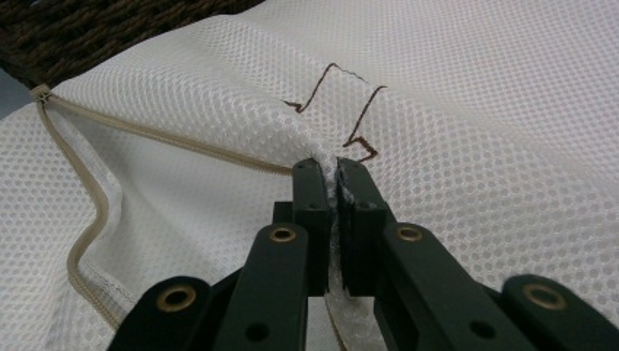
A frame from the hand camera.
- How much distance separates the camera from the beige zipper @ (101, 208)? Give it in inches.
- 6.1 in or so.
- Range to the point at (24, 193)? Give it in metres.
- Somewhere near 0.154 m.
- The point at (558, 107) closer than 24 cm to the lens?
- yes
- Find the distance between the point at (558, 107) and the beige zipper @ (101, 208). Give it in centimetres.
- Roughly 23.9 cm in a straight line.
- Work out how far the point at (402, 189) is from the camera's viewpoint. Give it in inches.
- Roughly 5.2 in.
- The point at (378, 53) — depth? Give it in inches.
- I'd say 8.2 in.
